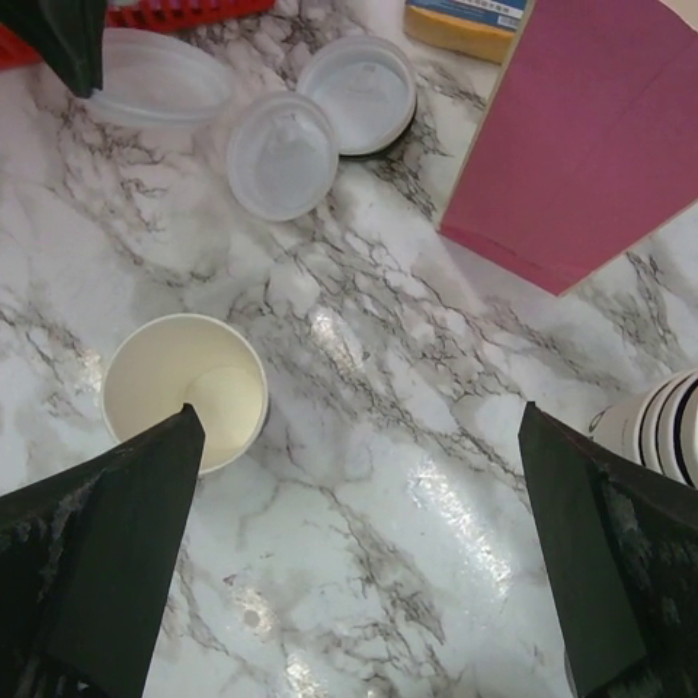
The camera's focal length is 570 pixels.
<question>If the hand keeps moving straight where it points, how far until the fingertips are level with the cup at pixel (179,359)?
a: 217 millimetres b: 151 millimetres c: 312 millimetres d: 448 millimetres</question>
<answer>b</answer>
<question>If the hand keeps moving straight where it points, how far until the fingertips are level with the round white plastic lid at pixel (282,156)?
a: 306 millimetres b: 143 millimetres c: 31 millimetres d: 67 millimetres</question>
<answer>a</answer>
<question>From the wrist camera, does the round white plastic lid at pixel (282,156) show up left or right of the gripper?
a: right b: left</question>
<answer>b</answer>
<question>left or right for the cup at pixel (179,359)
a: left b: right</question>
<answer>a</answer>
